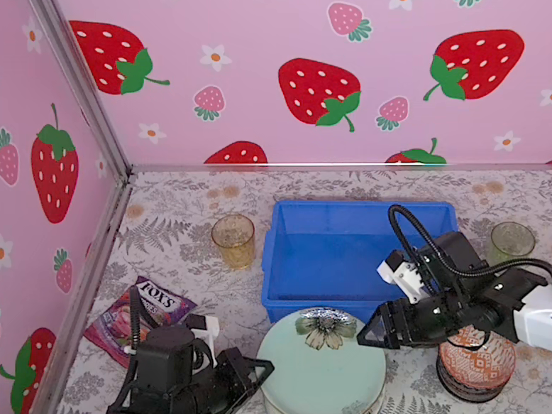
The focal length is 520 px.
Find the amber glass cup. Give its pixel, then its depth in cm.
(235, 243), 97.7 cm
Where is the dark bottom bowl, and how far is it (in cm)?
(464, 393), 81.5 cm
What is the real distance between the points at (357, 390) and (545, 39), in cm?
77.0
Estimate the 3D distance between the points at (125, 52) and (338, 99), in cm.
44.2
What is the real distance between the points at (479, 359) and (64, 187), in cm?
85.9
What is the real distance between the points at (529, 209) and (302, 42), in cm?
61.7
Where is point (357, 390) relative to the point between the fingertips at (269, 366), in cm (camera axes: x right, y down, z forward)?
13.4, 2.9, -2.1
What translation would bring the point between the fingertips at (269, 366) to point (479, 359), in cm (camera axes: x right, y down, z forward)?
33.8, 0.8, 6.7
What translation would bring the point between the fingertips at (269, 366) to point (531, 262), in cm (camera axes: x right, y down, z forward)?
35.2, -17.0, -12.9
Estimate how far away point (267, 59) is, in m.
1.061
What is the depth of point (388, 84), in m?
1.108
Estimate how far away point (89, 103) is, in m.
1.094
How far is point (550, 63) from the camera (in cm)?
107.9
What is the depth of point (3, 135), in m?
0.847
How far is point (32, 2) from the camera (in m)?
0.917
